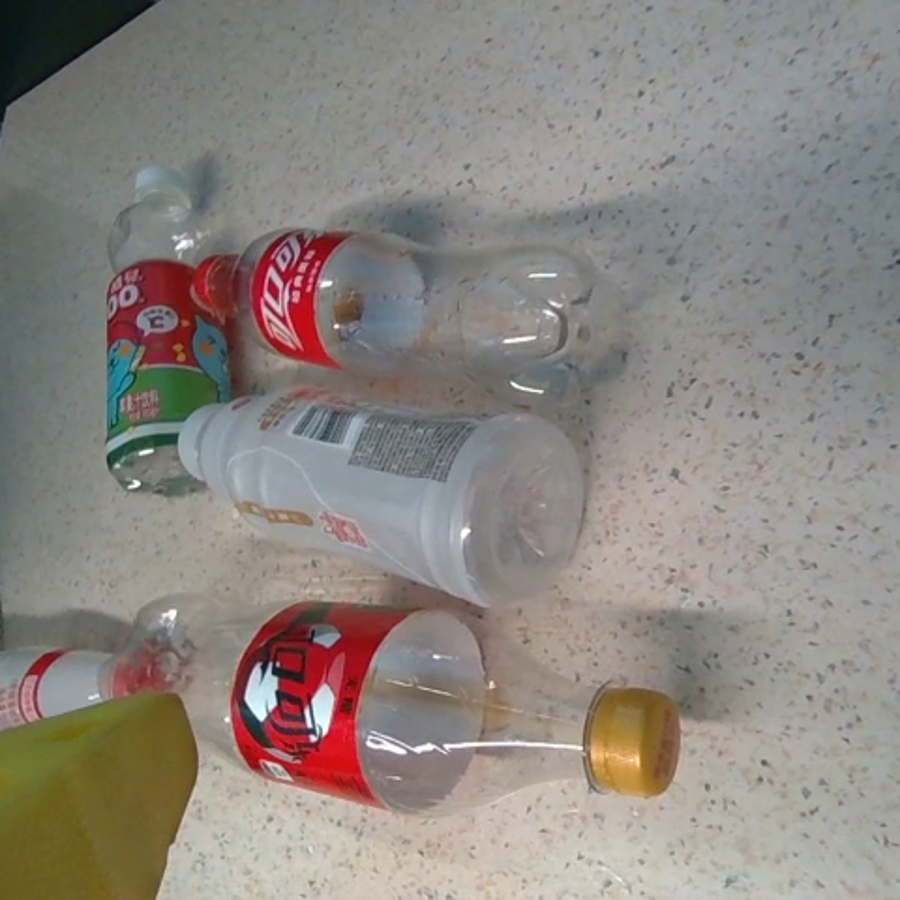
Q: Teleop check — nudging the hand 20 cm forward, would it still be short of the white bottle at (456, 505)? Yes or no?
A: no
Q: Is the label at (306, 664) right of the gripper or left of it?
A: left
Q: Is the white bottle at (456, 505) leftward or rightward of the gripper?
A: left
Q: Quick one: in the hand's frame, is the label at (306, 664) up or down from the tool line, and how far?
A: down 10.3 cm
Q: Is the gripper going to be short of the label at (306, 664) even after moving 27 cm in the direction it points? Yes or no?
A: no
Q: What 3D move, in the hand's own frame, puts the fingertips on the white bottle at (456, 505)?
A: left 2.9 cm / down 4.3 cm / forward 13.1 cm
